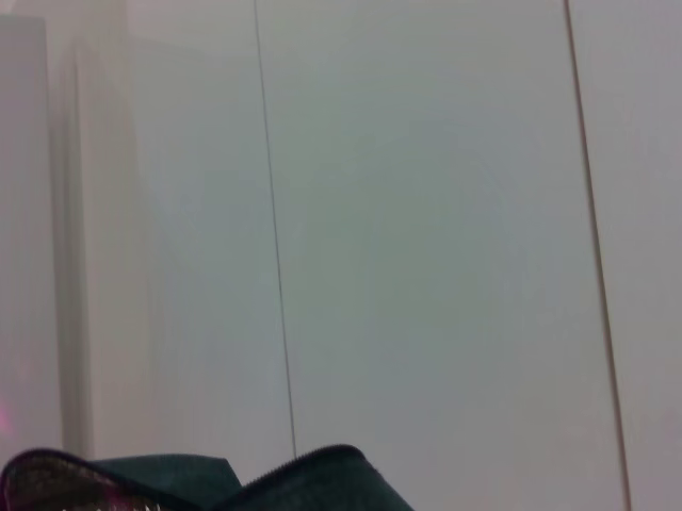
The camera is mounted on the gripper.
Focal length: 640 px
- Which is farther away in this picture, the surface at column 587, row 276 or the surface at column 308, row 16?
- The surface at column 308, row 16.
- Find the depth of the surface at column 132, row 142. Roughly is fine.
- 1045 mm.
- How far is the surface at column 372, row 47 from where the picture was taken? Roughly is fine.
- 559 mm.
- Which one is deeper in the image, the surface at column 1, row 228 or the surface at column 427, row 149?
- The surface at column 1, row 228.
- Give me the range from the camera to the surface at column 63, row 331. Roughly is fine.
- 1368 mm.
